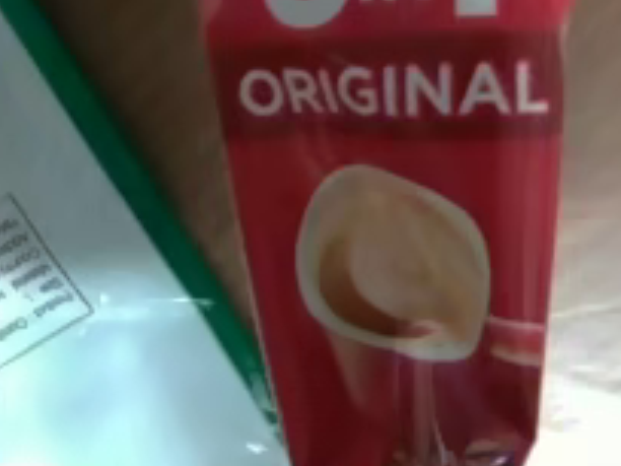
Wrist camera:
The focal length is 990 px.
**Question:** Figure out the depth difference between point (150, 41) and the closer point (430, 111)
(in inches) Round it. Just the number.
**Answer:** 3

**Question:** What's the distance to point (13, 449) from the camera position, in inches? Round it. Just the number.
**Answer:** 6

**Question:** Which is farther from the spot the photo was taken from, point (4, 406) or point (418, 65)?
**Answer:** point (4, 406)

